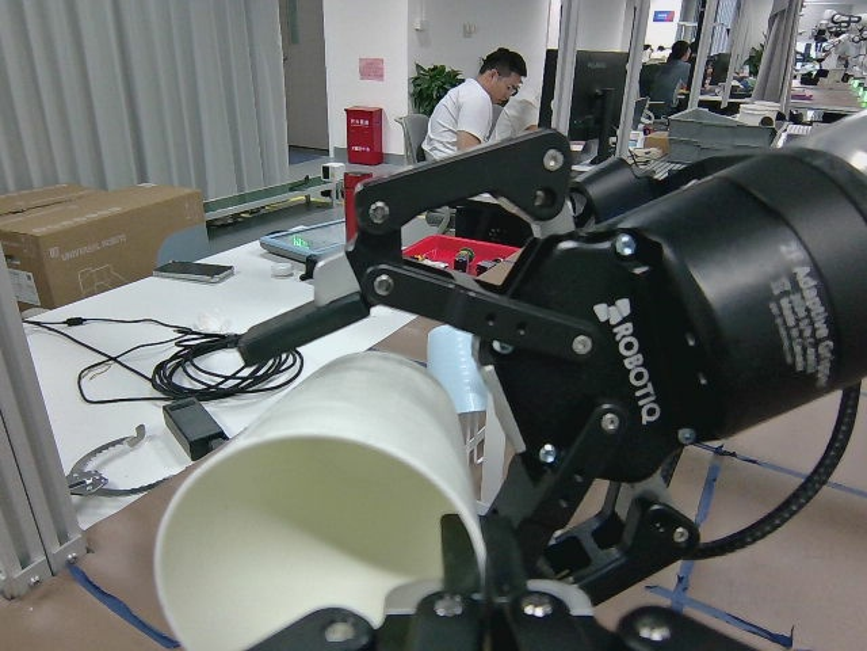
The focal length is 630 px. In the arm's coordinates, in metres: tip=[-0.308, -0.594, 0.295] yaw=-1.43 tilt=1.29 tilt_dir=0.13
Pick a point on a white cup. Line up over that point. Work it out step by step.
White cup: at (314, 514)
Spot straight below the gripper: below the image
Offset right in the image ≈ -0.051 m
Offset up in the image ≈ 0.033 m
Image right, in the arm's axes = (cos(yaw), sin(yaw)) = (cos(-1.43), sin(-1.43)) = (0.140, -0.990)
Image up, in the arm's axes = (-sin(yaw), cos(yaw)) = (0.990, 0.140)
Move = offset right · image right + offset up · image up = -0.051 · (0.140, -0.990) + 0.033 · (0.990, 0.140) = (0.026, 0.055) m
Target = tip + move = (-0.308, -0.594) + (0.026, 0.055) = (-0.282, -0.539) m
Distance to move = √(0.026² + 0.055²) = 0.061 m
Lined up before moving (within 0.02 m)? 0.061 ≥ 0.02, so no
